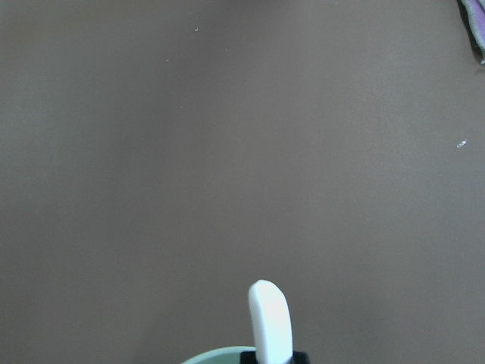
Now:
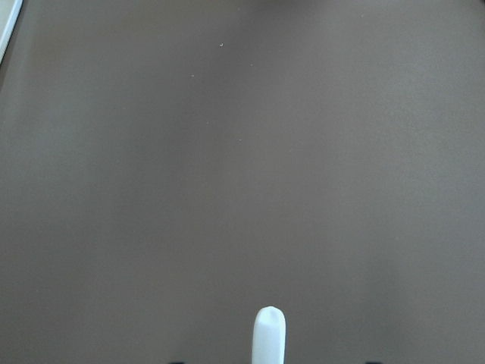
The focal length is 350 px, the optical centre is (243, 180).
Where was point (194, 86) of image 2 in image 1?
[168, 70]
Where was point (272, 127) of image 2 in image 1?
[246, 111]
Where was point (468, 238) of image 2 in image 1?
[435, 218]
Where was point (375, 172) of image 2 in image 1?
[347, 155]
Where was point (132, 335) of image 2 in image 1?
[102, 319]
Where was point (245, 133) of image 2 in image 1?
[219, 116]
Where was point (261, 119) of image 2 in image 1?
[235, 103]
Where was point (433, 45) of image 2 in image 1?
[404, 32]
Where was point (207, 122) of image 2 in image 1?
[181, 106]
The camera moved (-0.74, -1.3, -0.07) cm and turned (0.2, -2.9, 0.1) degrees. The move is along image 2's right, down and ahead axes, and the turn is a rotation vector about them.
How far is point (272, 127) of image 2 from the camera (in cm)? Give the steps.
In image 1: (246, 111)
Lens distortion: small
Without the rotation = (246, 111) rotated by (-0.2, 2.9, -0.1) degrees = (264, 112)
Parallax in y = 112 − 127 = -15 px
Pixels from centre = 112 − 180 = -68 px
Depth = (focal length × move down − pixels from centre × move ahead) ÷ parallax = (350 × (-1.3) − (-68) × (-0.07)) ÷ (-15) = (-455 − 4.76) ÷ (-15) = -459.76 ÷ (-15) = 30.7 cm
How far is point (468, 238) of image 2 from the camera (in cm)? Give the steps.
In image 1: (435, 218)
Lens distortion: small
Without the rotation = (435, 218) rotated by (-0.2, 2.9, -0.1) degrees = (459, 220)
Parallax in y = 220 − 238 = -18 px
Pixels from centre = 220 − 180 = 40 px
Depth = (focal length × move down − pixels from centre × move ahead) ÷ parallax = (350 × (-1.3) − 40 × (-0.07)) ÷ (-18) = (-455 − (-2.8)) ÷ (-18) = -452.2 ÷ (-18) = 25.1 cm
